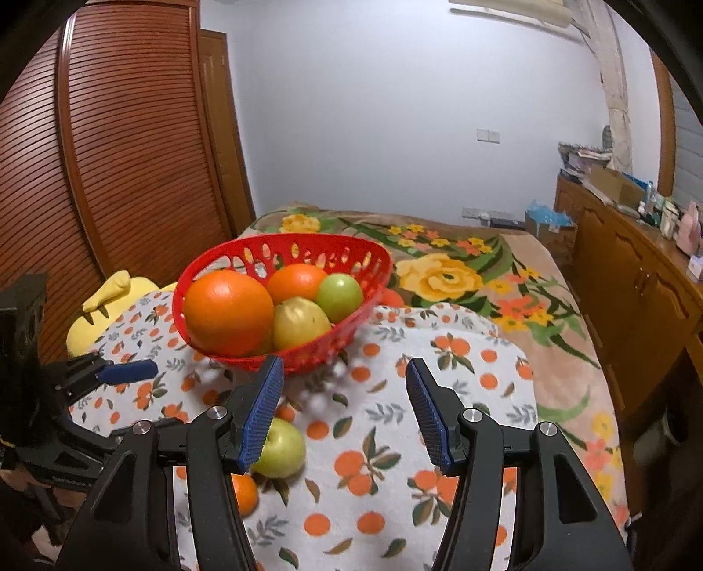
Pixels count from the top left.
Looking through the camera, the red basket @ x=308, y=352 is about 8.0 in away.
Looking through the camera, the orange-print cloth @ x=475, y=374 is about 10.1 in away.
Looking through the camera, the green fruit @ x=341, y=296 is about 10.9 in away.
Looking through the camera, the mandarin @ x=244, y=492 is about 5.8 in away.
